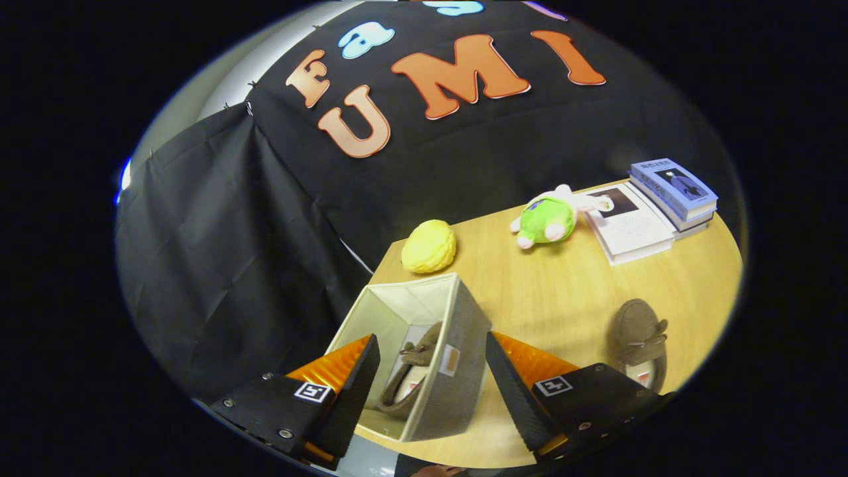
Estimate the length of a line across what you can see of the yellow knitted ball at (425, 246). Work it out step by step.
Real size ≈ 13.9 cm
Edges: (403, 246), (456, 246)
Apparent size = 456 - 403 = 53 px
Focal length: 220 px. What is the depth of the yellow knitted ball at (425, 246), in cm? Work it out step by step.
Depth = focal length × real size / apparent size = 220 × 13.9 / 53 = 57.7 cm
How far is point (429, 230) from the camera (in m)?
0.567
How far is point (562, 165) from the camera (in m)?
0.543
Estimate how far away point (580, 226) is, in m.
0.419
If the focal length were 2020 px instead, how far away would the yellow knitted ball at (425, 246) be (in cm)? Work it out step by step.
Depth = focal length × real size / apparent size = 2020 × 13.9 / 53 = 529.8 cm
